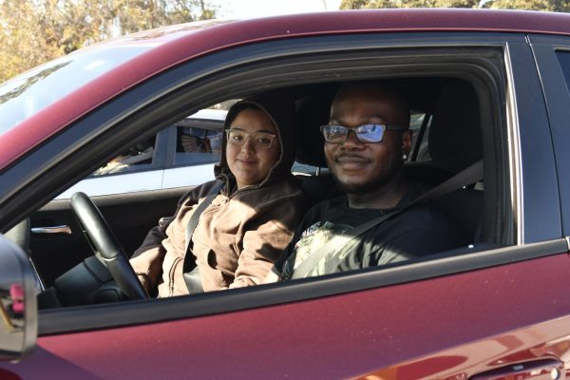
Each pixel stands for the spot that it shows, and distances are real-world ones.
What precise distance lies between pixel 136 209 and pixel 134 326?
2781mm

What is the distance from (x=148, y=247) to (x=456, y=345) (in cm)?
177

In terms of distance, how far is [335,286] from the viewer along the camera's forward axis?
4.33 feet

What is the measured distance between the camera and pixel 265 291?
50.2 inches

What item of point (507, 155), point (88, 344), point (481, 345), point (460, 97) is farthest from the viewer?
point (460, 97)

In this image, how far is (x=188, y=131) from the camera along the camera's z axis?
189 inches

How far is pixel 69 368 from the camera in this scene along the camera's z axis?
3.55 ft

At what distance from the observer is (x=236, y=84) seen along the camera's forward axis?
136cm

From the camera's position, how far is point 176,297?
4.00 feet

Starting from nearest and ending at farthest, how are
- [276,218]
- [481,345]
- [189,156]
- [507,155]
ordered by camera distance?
[481,345], [507,155], [276,218], [189,156]

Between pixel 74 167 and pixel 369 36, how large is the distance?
2.34 ft

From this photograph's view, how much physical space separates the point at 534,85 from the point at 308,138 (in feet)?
4.50

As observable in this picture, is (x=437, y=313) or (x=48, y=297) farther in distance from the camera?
(x=48, y=297)

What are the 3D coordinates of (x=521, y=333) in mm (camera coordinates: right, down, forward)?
(503, 307, 1354)

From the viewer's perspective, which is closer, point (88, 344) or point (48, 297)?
point (88, 344)

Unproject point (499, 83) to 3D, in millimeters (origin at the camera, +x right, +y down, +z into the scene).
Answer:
(530, -264, 1571)

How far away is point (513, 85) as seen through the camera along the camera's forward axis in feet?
5.09

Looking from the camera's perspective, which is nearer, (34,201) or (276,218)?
(34,201)

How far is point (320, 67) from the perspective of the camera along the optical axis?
1436 mm

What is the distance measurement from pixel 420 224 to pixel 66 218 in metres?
2.25

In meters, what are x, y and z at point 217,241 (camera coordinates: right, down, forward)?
(-0.26, 0.20, 2.46)

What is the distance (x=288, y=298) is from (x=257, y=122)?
1417 millimetres

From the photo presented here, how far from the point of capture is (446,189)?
6.47ft
